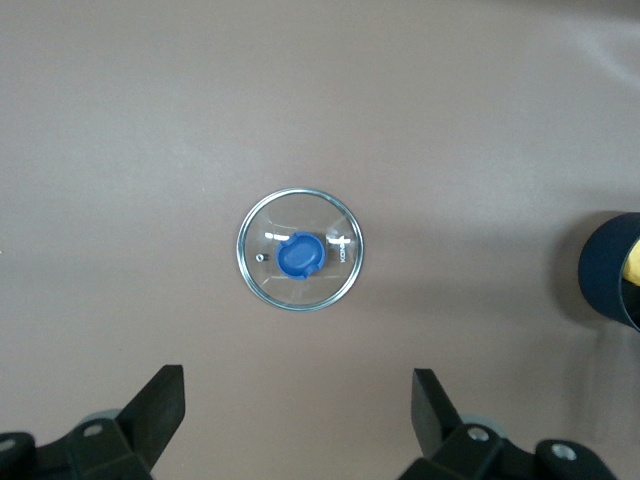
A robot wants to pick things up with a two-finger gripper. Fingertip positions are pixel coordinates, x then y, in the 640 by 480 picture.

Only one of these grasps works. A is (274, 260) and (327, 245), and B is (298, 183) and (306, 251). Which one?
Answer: A

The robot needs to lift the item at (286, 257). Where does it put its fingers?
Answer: [[269, 249], [331, 256]]

